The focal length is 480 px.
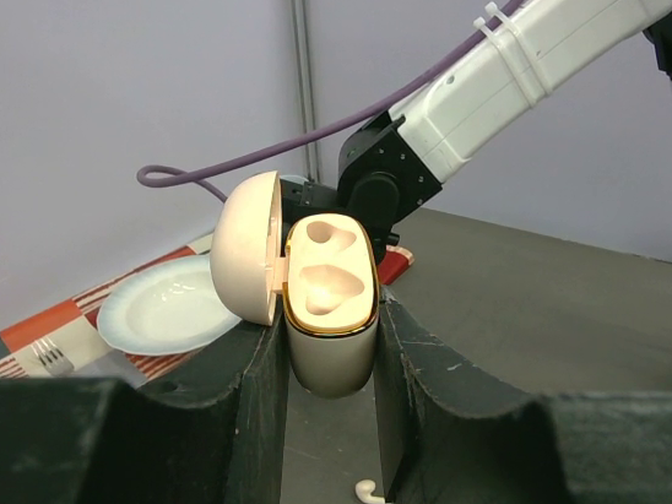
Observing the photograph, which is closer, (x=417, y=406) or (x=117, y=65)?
(x=417, y=406)

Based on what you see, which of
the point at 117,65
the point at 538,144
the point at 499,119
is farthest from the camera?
the point at 538,144

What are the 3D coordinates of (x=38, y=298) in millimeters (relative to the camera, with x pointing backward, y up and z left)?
(-663, -66, 418)

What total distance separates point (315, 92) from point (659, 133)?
2.019 feet

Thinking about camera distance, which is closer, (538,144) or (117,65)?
(117,65)

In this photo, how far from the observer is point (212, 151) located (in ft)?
2.799

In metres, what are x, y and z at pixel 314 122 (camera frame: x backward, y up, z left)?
(-1.027, 0.281, 0.047)

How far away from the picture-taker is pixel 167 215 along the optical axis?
806mm

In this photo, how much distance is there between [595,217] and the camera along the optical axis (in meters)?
0.776

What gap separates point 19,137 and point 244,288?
643 mm

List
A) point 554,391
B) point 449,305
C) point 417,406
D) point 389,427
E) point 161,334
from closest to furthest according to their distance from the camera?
point 417,406, point 389,427, point 554,391, point 161,334, point 449,305

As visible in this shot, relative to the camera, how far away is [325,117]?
1006mm

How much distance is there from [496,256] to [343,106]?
0.447m

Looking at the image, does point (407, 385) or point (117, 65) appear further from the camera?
point (117, 65)

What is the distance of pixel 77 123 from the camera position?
649mm

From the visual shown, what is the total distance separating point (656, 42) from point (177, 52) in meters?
0.655

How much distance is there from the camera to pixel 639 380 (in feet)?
1.653

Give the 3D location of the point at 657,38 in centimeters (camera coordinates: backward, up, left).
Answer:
(-32.8, 14.9, -22.4)

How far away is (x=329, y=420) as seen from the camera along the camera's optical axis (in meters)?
0.487

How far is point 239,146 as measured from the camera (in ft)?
2.962

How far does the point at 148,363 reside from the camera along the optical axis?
22.35 inches

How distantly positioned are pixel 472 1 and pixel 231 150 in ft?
1.579

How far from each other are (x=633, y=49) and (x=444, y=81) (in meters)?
0.497
